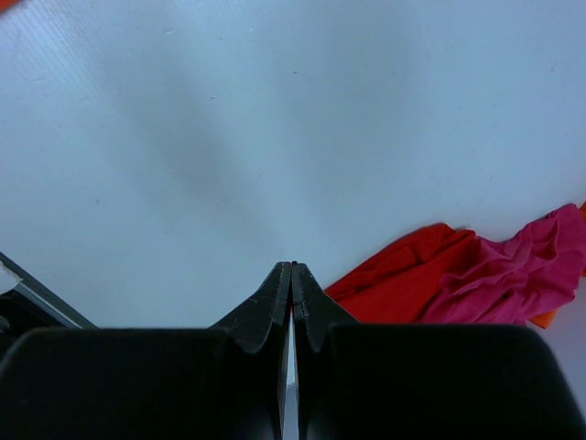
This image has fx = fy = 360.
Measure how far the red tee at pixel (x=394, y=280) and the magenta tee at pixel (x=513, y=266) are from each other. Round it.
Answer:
13 cm
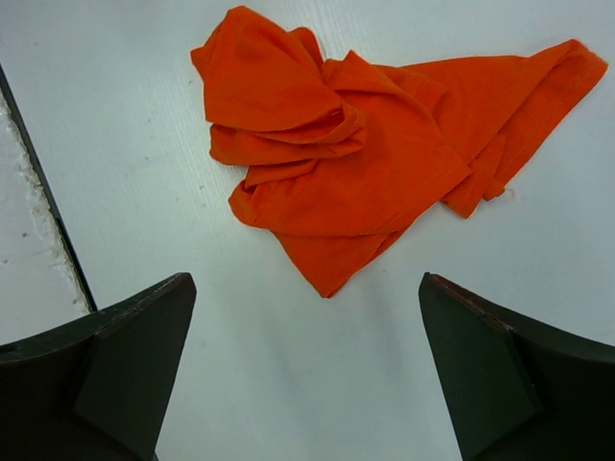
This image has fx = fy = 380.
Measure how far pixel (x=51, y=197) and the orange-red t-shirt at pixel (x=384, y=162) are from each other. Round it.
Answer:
33 cm
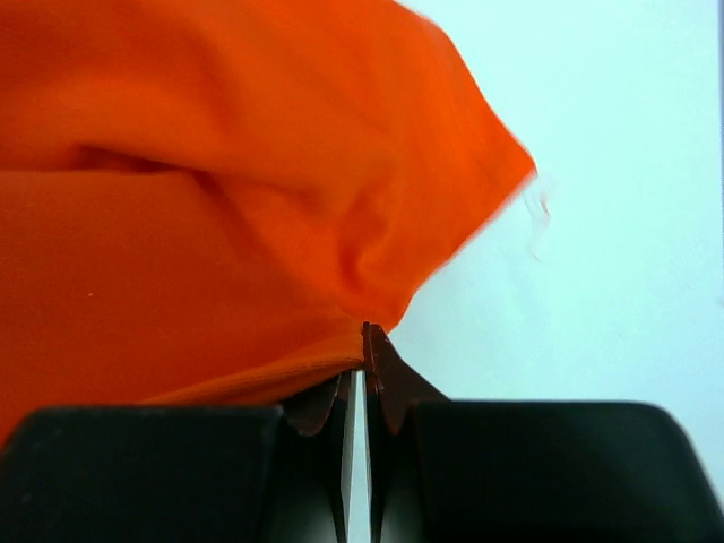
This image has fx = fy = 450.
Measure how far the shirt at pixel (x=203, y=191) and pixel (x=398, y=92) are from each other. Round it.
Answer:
8 cm
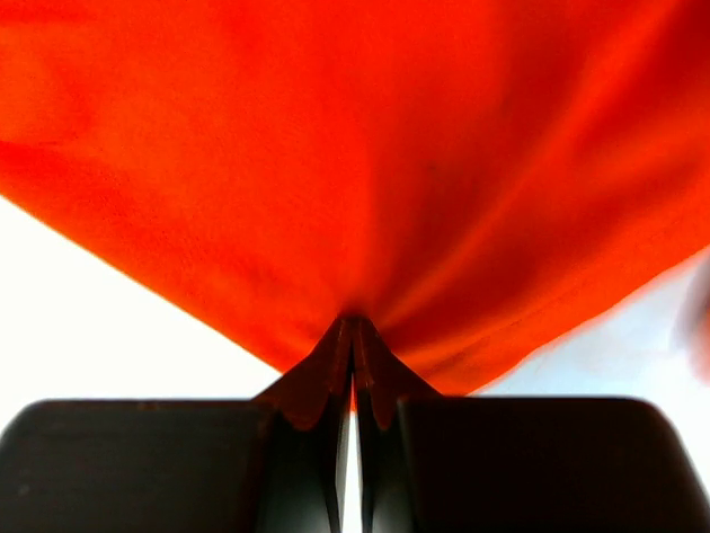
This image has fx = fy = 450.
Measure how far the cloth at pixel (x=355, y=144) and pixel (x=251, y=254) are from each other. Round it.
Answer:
4 cm
